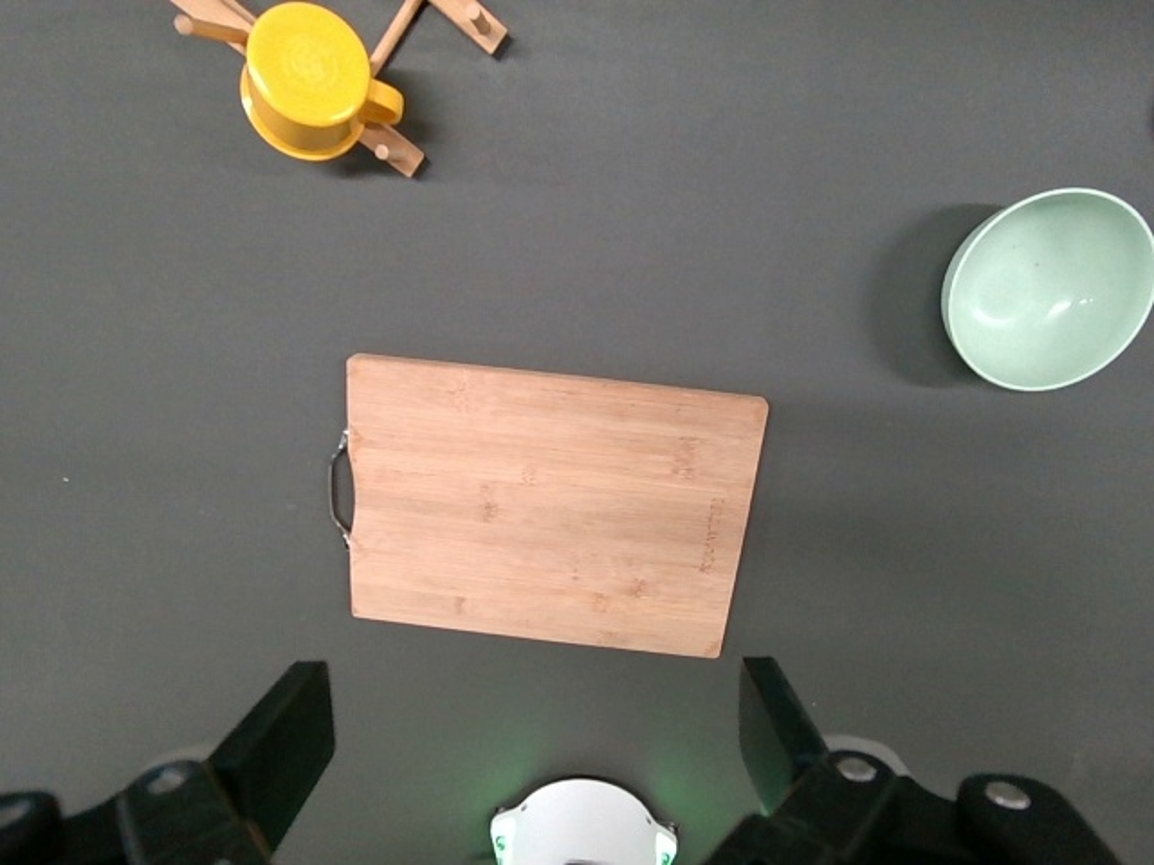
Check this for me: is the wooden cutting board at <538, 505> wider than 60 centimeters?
Nope.
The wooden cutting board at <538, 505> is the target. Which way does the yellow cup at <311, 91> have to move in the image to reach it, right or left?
Right.
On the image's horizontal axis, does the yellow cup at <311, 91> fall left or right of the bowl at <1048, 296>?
Left.
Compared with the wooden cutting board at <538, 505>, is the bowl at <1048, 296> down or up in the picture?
Up.
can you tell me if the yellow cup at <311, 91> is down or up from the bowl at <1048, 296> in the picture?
Up.
